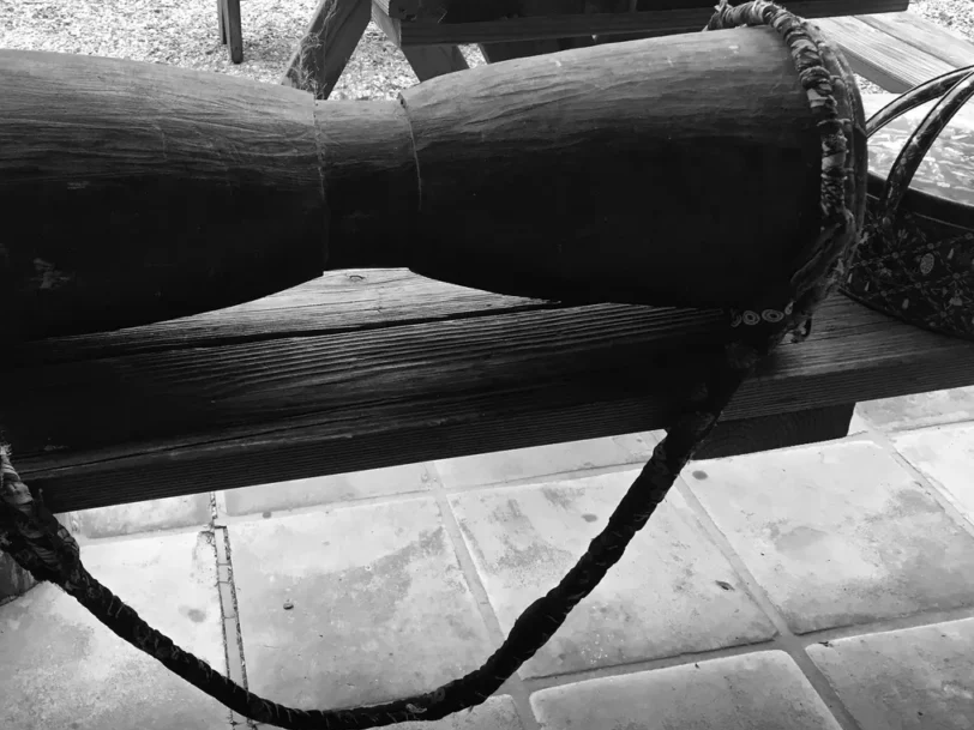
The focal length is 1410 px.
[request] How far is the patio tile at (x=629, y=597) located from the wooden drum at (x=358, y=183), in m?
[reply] Roughly 0.648m in a straight line.
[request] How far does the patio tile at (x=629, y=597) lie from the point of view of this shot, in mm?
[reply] Close to 1383mm.
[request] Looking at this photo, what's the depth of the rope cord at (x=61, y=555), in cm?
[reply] Maybe 91.1cm.
